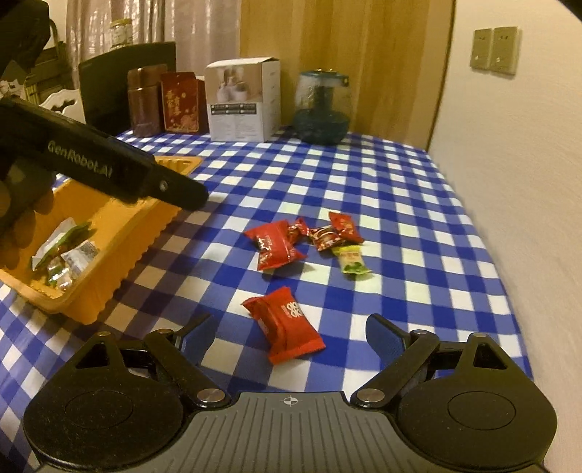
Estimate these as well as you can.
The distance between the camera and pixel column 195, row 177 comes out to 17.0in.
The distance between the camera and pixel column 183, row 192 comes out to 5.8in.
The photo places pixel column 154, row 134 at a depth of 24.0in.
Relative to the camera, pixel column 237, row 52 sits at a depth of 48.4in.
